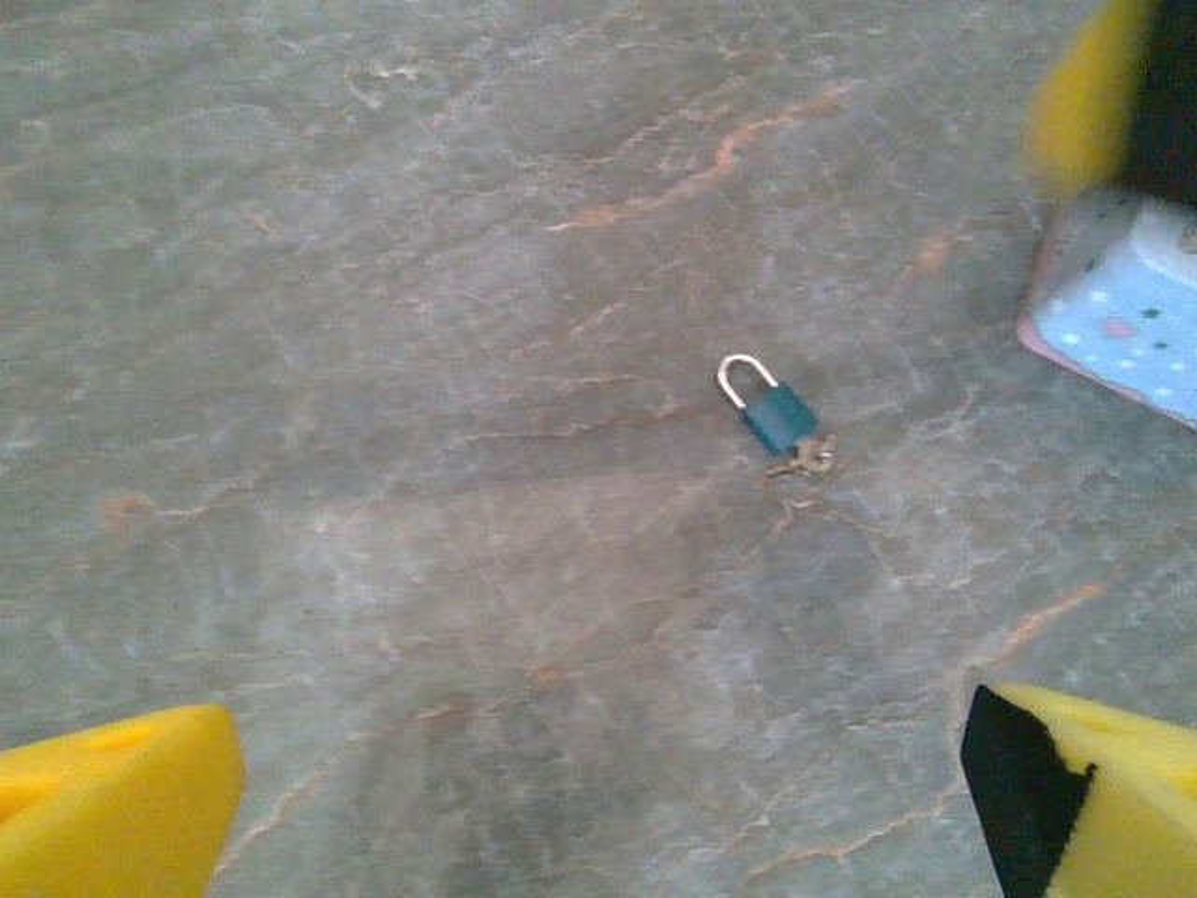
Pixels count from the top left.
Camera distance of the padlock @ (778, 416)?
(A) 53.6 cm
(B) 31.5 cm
B
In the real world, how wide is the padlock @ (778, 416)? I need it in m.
0.023 m
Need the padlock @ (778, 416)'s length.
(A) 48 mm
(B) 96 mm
A
